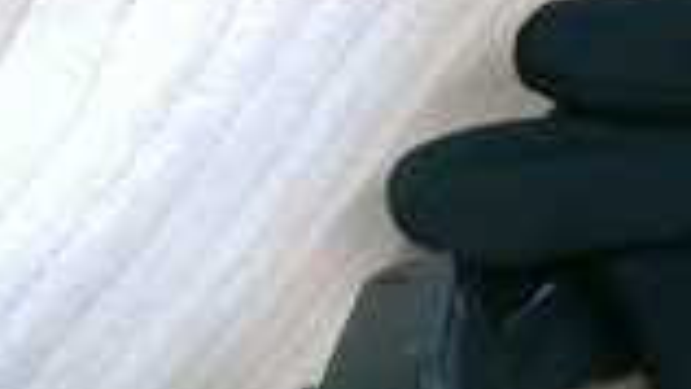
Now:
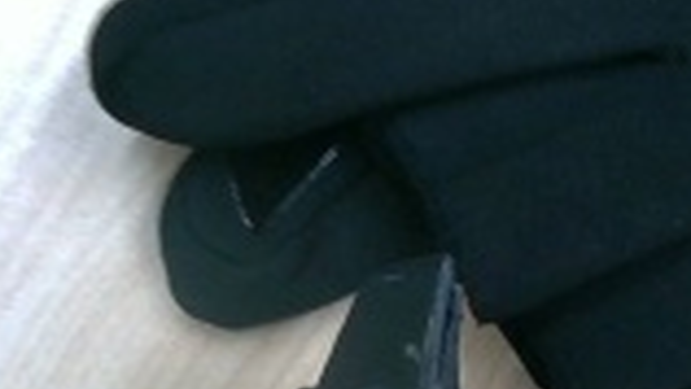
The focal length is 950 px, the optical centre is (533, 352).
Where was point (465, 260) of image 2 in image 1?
[654, 377]
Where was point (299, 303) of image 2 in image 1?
out of view
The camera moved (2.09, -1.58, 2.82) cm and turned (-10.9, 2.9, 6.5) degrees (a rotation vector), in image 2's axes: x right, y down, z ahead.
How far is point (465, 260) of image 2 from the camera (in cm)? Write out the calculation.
Match in image 1: (654, 377)
Lens distortion: small
With the camera's turn undone = (654, 377) rotated by (10.9, -2.9, -6.5) degrees = (598, 184)
Shift in x = 598 - 465 = 133 px
Pixels from centre = 598 - 533 = 65 px
Depth = (focal length × move right - pixels from centre × move ahead) / shift = (950 × 2.09 - 65 × 2.82) / 133 = (1985.5 - 183.3) / 133 = 1802.2 / 133 = 13.6 cm
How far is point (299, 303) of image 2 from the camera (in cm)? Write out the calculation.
Match in image 1: out of view, so can't triangulate
Depth ≈ 13.6 cm
